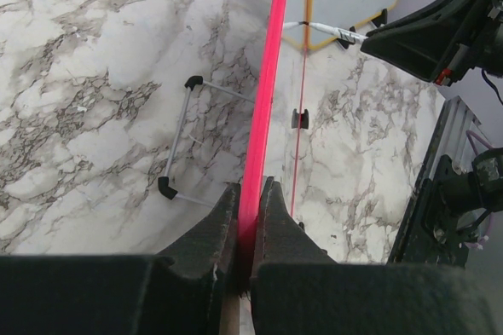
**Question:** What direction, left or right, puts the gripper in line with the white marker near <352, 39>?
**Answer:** right

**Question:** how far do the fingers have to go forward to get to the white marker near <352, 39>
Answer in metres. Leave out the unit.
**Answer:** 0.266

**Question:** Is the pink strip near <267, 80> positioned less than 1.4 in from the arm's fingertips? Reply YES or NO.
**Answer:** NO

